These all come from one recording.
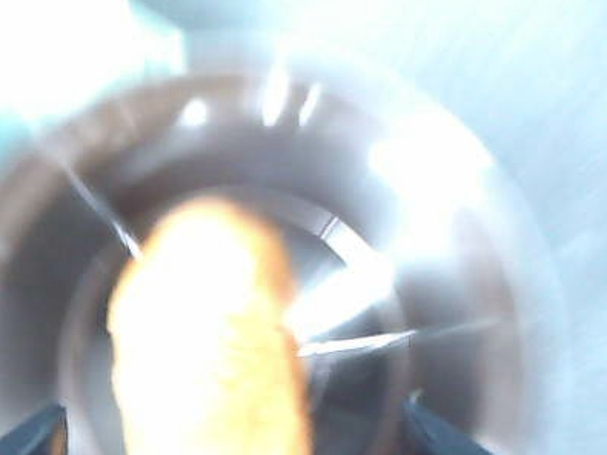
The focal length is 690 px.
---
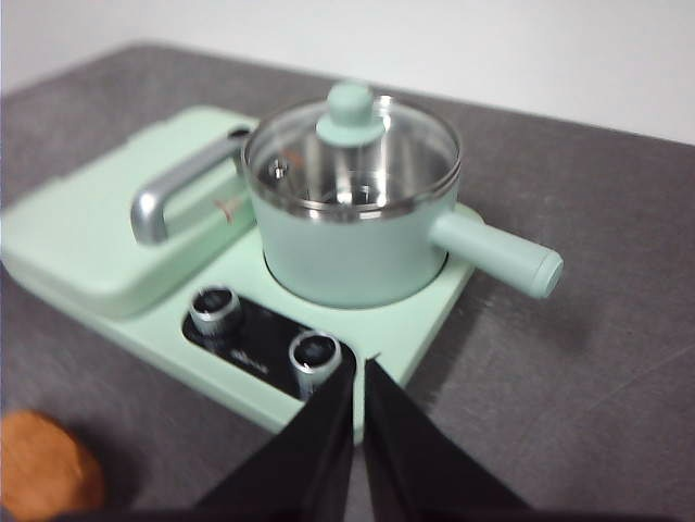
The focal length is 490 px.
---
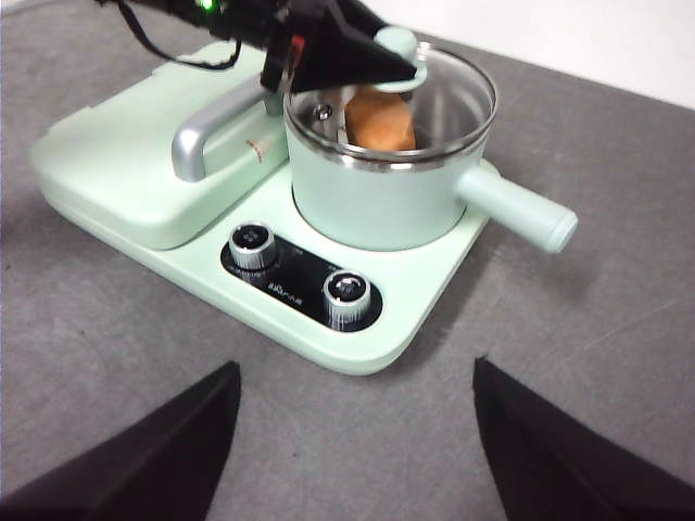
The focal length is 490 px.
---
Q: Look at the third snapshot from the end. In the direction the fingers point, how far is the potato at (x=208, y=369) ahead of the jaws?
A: 1.8 in
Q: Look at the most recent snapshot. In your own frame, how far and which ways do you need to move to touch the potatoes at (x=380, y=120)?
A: right: 0.7 in, up: 1.5 in, forward: 10.5 in
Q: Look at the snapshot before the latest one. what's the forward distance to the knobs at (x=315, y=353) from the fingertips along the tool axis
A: 6.3 in
